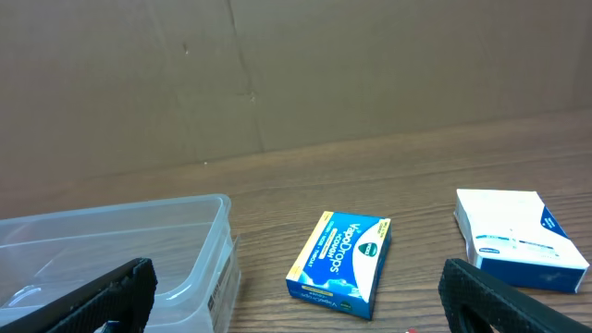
Question: Estimate the distance from the camera to the white-and-blue box located at <518, 238>. I need it in centimetres.
Answer: 27.3 centimeters

Question: What is the distance between the camera and pixel <80, 136>, in centimetres?
Answer: 64.1 centimeters

Question: Which is farther out, pixel <561, 237> or pixel <360, 60>?
Answer: Pixel <360, 60>

Question: What is the range offset of pixel <427, 205> behind pixel <367, 314>, in centimetres?
Answer: 13.3 centimeters

Question: Please report the distance between the lens and pixel <341, 310>. I need it in centimetres.
Answer: 27.7 centimeters

Question: need distance pixel <360, 60> to pixel <37, 231>
I need it in centimetres.
Answer: 53.8 centimeters

